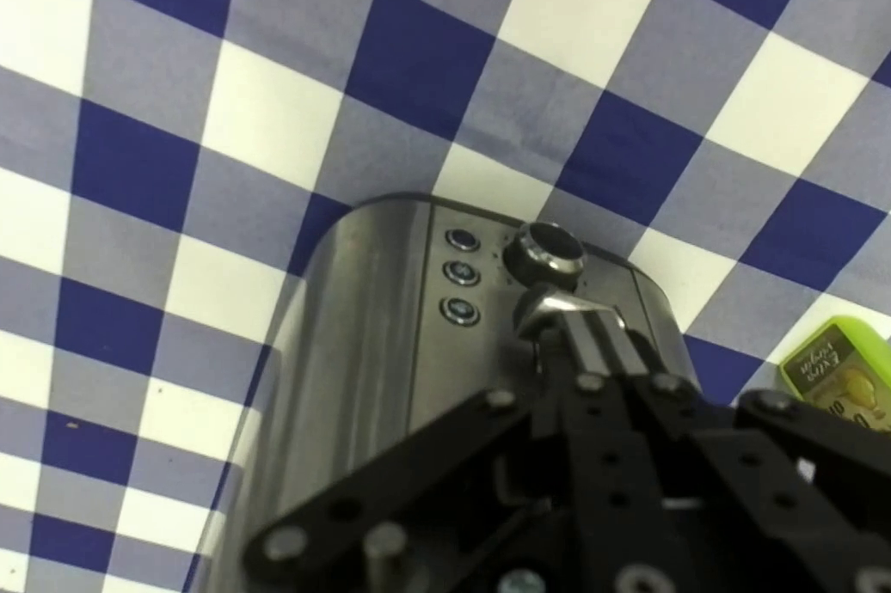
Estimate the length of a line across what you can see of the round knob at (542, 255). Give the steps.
Real size ≈ 2.7 cm
Edges: (503, 251), (585, 261)
Size in pixels = √((585 - 503)² + (261 - 251)²) = 83 px
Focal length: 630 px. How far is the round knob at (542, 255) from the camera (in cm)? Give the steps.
Distance from the camera = focal length · real size / size in pixels = 630 · 2.7 / 83 = 20.5 cm
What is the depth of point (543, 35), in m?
0.222
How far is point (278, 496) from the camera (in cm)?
14.9
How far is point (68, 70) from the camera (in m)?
0.227
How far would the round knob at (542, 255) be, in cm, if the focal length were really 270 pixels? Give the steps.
Distance from the camera = focal length · real size / size in pixels = 270 · 2.7 / 83 = 8.8 cm
